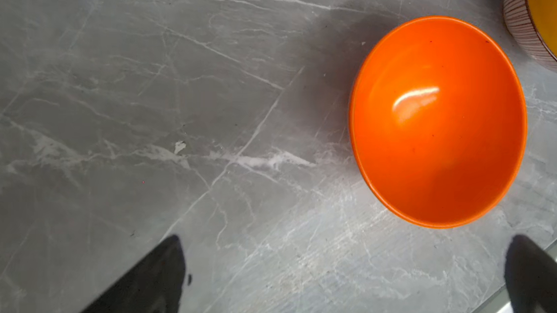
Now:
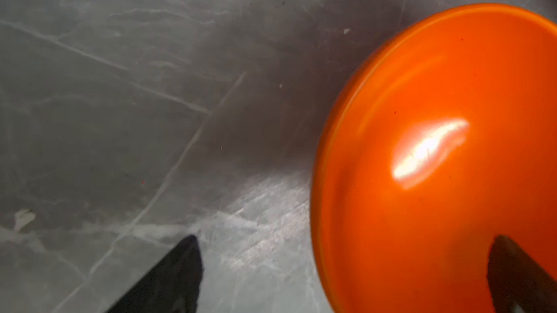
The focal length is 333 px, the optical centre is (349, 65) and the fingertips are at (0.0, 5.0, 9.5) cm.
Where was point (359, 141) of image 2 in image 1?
[372, 97]
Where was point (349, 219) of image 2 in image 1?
[368, 141]
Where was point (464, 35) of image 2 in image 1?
[425, 34]
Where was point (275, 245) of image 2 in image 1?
[320, 178]
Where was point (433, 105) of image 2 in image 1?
[416, 81]
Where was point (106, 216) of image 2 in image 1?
[223, 149]
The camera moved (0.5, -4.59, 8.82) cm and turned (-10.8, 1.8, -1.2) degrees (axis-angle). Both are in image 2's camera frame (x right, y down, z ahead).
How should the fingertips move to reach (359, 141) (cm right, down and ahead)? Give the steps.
In image 1: (372, 97)
Lens distortion: small
With the camera's turn undone = (372, 97) rotated by (10.8, -1.8, 1.2) degrees = (361, 34)
Shift in y = 34 - 141 = -107 px
Pixels from centre = 34 - 65 = -31 px
Depth = (focal length * move down - pixels from centre * move ahead) / shift = (333 * (-4.59) - (-31) * 8.82) / (-107) = (-1528.47 - (-273.42)) / (-107) = -1255.05 / (-107) = 11.7 cm
Right of the camera ≈ 0.3 cm
Down from the camera ≈ 2.5 cm
Offset = (right, down, depth) - fingertips = (0.3, 2.5, 11.7) - (0.0, 5.0, 9.5) = (0.3, -2.5, 2.2) cm
Is that point where the fingertips would close? no
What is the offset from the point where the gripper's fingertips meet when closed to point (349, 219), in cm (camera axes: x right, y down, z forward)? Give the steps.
In image 1: (368, 141)
Lens distortion: small
With the camera's turn undone = (368, 141) rotated by (10.8, -1.8, 1.2) degrees = (356, 77)
Shift in y = 77 - 219 = -142 px
Pixels from centre = 77 - 65 = 12 px
Depth = (focal length * move down - pixels from centre * move ahead) / shift = (333 * (-4.59) - 12 * 8.82) / (-142) = (-1528.47 - 105.84) / (-142) = -1634.31 / (-142) = 11.5 cm
Right of the camera ≈ 0.0 cm
Down from the camera ≈ 5.0 cm
Offset = (right, down, depth) - fingertips = (0.0, 5.0, 11.5) - (0.0, 5.0, 9.5) = (0.0, 0.0, 2.0) cm
Is that point where the fingertips would close? no
